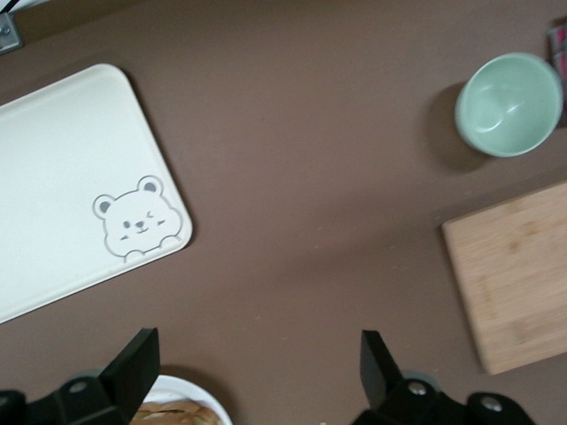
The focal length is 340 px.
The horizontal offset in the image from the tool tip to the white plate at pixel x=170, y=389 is 15 centimetres to the left.
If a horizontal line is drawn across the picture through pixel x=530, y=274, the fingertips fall below it.
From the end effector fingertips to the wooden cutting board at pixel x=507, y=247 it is 45 centimetres.
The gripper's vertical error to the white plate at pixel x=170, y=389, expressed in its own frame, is 23 centimetres down.
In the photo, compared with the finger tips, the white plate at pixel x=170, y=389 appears lower.
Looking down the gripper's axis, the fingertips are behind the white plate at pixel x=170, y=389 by 30 centimetres.
